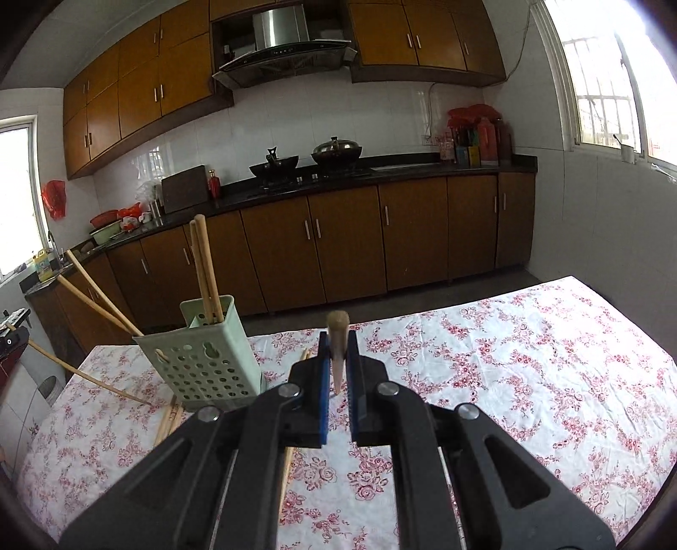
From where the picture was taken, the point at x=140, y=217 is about 1627 mm away.
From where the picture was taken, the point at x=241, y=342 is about 273 mm away.
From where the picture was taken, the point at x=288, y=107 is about 1528 mm away.
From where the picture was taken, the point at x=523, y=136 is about 1266 mm away.
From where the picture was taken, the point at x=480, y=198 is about 1332 mm away.
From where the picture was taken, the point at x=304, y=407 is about 76 mm away.
